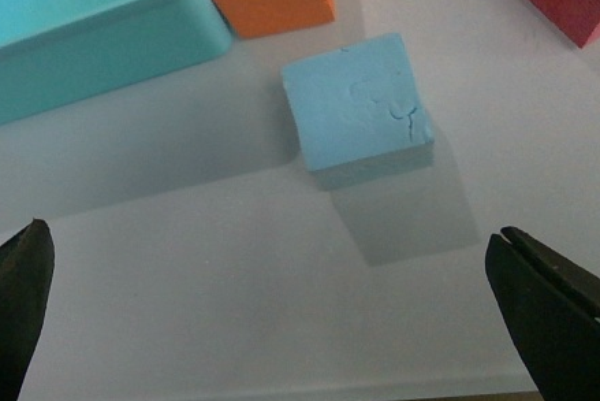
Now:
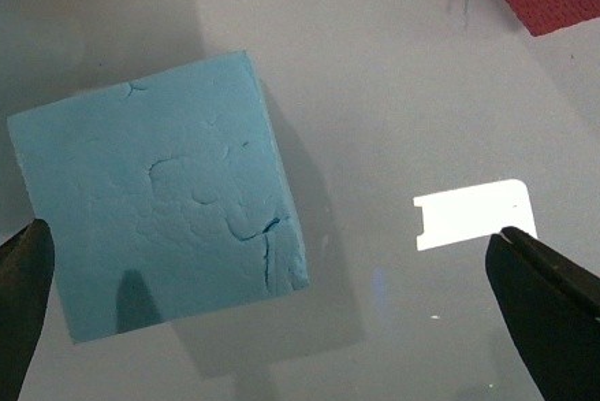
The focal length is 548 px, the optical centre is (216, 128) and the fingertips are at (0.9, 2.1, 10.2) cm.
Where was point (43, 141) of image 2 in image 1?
[297, 77]
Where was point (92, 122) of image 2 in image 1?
[321, 66]
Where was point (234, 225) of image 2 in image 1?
[393, 111]
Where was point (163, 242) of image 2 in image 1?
[356, 121]
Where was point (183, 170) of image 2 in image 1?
[367, 87]
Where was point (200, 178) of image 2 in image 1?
[375, 90]
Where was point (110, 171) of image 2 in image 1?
[330, 88]
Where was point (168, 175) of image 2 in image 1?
[359, 89]
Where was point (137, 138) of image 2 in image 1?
[343, 73]
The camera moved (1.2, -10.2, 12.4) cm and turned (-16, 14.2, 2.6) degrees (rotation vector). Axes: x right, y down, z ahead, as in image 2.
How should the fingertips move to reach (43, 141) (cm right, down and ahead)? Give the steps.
Same point in image 1: (297, 77)
Lens distortion: small
Without the rotation = (297, 77) rotated by (16, -14.2, -2.6) degrees = (154, -87)
Shift in y = -87 - 141 = -228 px
Pixels from centre = -87 - 128 = -215 px
Depth = (focal length × move down - pixels from centre × move ahead) / shift = (548 × (-10.2) - (-215) × 12.4) / (-228) = (-5589.6 - (-2666)) / (-228) = -2923.6 / (-228) = 12.8 cm
Right of the camera = (x - centre x) × depth / focal length = (43 - 216) × 12.8 / 548 = -4.0 cm
Down from the camera = (y - centre y) × depth / focal length = (141 - 128) × 12.8 / 548 = 0.3 cm
From the fingertips = (right, down, depth) - fingertips = (-4.0, 0.3, 12.8) - (0.9, 2.1, 10.2) = (-4.9, -1.8, 2.6) cm
Is that point where the fingertips would close? no
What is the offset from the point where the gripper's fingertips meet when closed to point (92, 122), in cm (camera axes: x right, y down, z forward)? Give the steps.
Same point in image 1: (321, 66)
Lens distortion: small
Without the rotation = (321, 66) rotated by (16, -14.2, -2.6) degrees = (179, -99)
Shift in y = -99 - 122 = -221 px
Pixels from centre = -99 - 128 = -227 px
Depth = (focal length × move down - pixels from centre × move ahead) / shift = (548 × (-10.2) - (-227) × 12.4) / (-221) = (-5589.6 - (-2814.8)) / (-221) = -2774.8 / (-221) = 12.6 cm
Right of the camera = (x - centre x) × depth / focal length = (92 - 216) × 12.6 / 548 = -2.9 cm
Down from the camera = (y - centre y) × depth / focal length = (122 - 128) × 12.6 / 548 = -0.1 cm
From the fingertips = (right, down, depth) - fingertips = (-2.9, -0.1, 12.6) - (0.9, 2.1, 10.2) = (-3.8, -2.2, 2.4) cm
Is that point where the fingertips would close? no
